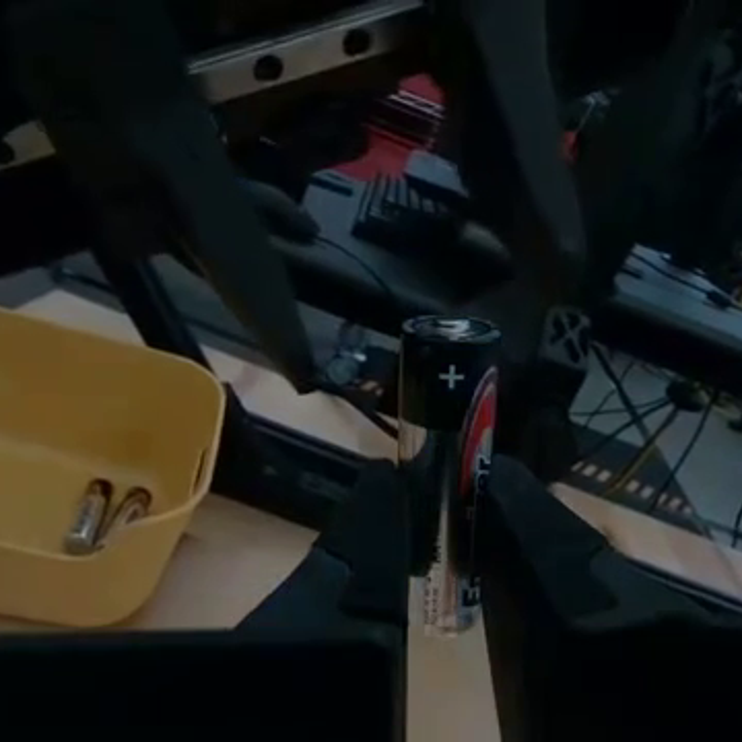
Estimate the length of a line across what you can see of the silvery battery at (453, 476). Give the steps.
Physical size ≈ 1.2 cm
Edge pixels: (402, 474), (484, 478)
Size in pixels = √((484 − 402)² + (478 − 474)²) = 82 px
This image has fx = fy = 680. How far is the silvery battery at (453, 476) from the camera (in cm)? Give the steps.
Distance = focal length × physical size ÷ size in pixels = 680 × 1.2 ÷ 82 = 10.0 cm
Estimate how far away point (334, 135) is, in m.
0.173
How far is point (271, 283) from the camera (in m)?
0.109
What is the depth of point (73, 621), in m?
0.292
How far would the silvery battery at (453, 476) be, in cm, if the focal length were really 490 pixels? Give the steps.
Distance = focal length × physical size ÷ size in pixels = 490 × 1.2 ÷ 82 = 7.2 cm
